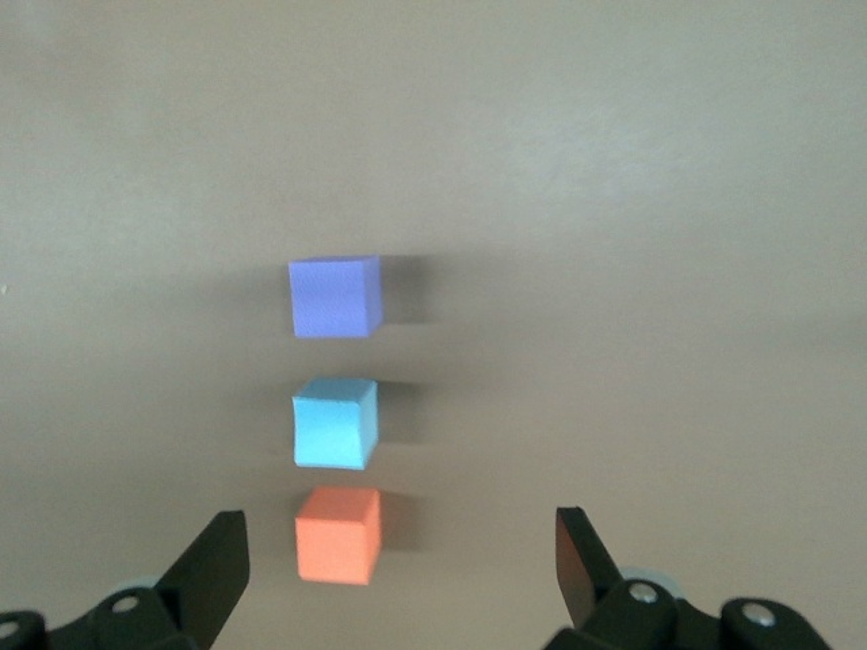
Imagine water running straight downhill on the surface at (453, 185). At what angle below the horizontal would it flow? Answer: 0°
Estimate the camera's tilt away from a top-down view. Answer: 14°
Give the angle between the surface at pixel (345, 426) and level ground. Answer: 4°
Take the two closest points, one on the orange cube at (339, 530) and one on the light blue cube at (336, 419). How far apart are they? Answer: 5.3 centimeters
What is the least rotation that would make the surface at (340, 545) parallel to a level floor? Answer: 2°
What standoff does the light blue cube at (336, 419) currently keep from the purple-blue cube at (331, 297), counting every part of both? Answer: 4.9 centimeters
